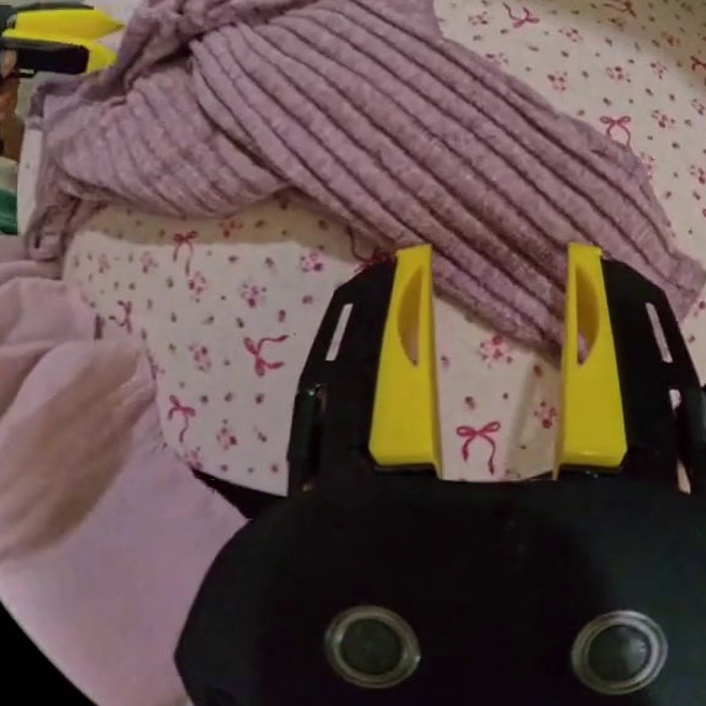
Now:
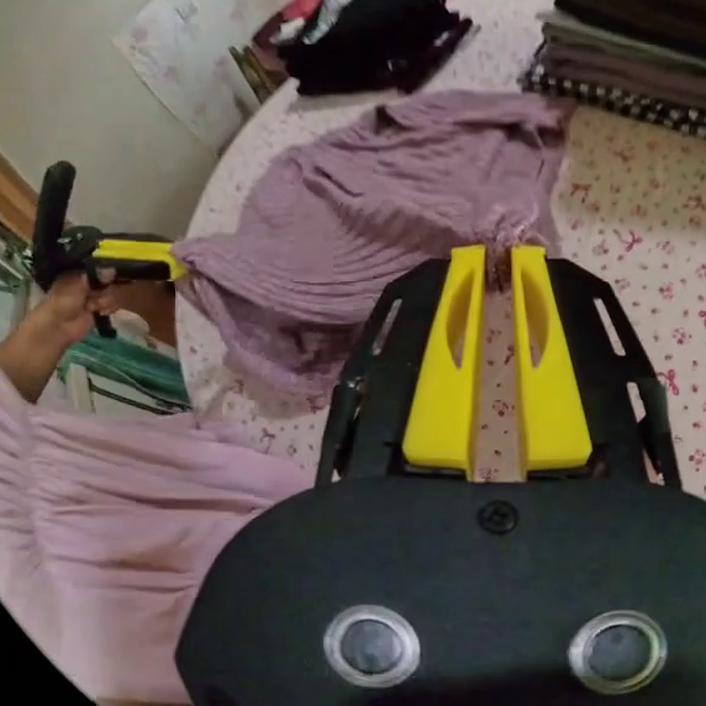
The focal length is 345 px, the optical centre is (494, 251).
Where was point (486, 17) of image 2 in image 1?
out of view
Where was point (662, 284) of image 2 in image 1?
[554, 71]
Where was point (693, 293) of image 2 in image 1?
[596, 92]
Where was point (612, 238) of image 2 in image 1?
[498, 11]
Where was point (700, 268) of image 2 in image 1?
[612, 68]
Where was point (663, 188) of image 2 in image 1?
out of view
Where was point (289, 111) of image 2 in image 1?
out of view
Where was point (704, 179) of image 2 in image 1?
out of view
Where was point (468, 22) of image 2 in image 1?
out of view
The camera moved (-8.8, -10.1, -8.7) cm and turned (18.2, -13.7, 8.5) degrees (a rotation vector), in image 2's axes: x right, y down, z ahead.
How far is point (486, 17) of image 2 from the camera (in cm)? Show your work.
Same point in image 1: out of view, so can't triangulate
Depth ≈ 73.8 cm
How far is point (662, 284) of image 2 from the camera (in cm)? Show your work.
Same point in image 1: (554, 71)
Lens distortion: too large to triangulate
Depth ≈ 33.9 cm
